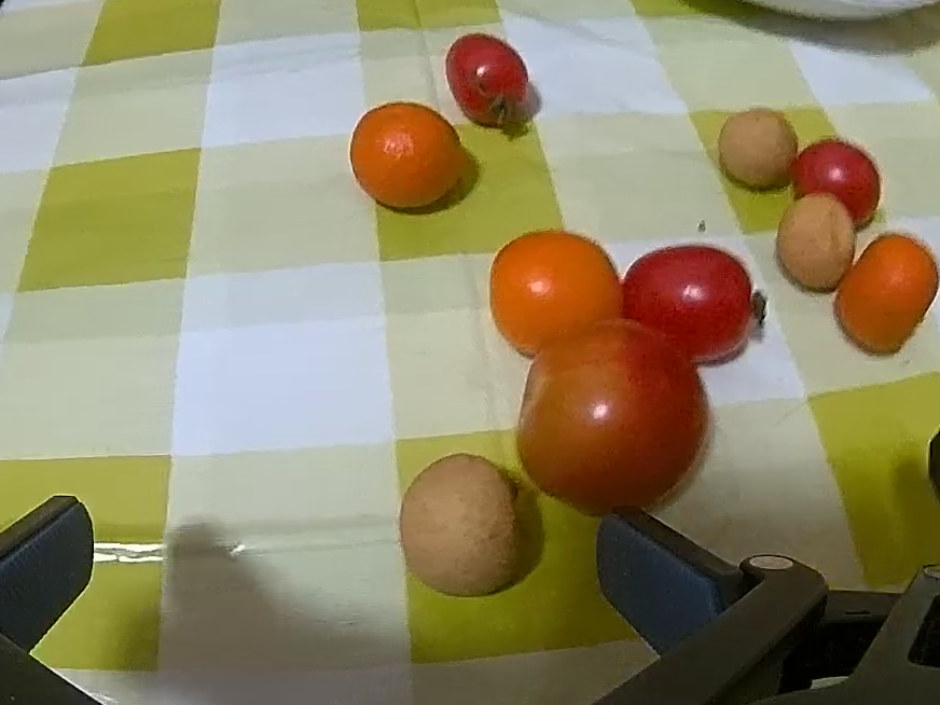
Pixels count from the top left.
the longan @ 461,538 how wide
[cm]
2.4cm
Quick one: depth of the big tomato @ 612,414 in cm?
15.8cm
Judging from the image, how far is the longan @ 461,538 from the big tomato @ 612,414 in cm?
4.0cm
